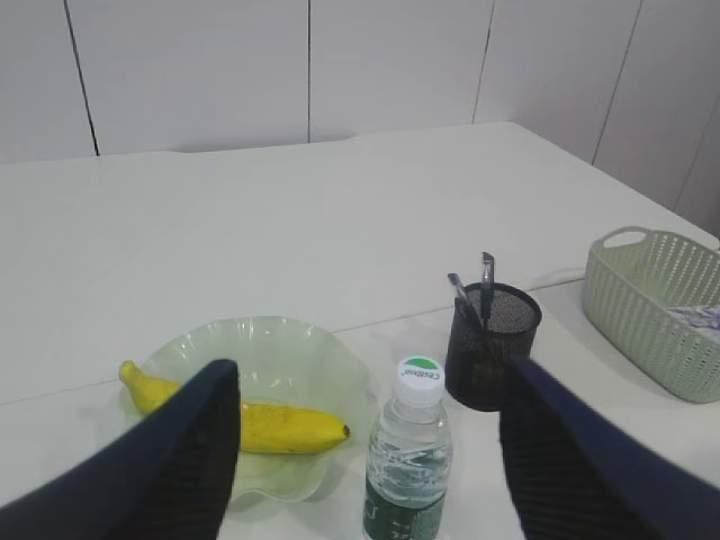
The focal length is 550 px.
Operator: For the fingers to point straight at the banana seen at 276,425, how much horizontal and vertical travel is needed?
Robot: It needs 78 millimetres left and 242 millimetres down.
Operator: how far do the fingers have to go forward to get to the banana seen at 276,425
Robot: Around 295 millimetres to go.
